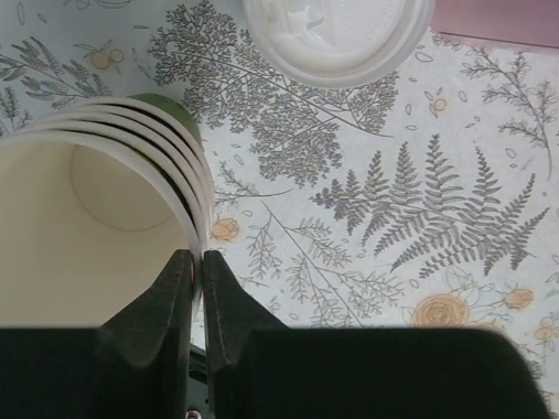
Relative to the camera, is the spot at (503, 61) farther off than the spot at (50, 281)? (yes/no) yes
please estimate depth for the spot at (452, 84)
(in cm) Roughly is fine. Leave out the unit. 31
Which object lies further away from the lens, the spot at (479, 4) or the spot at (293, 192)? spot at (293, 192)
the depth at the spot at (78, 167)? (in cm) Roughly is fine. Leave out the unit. 20
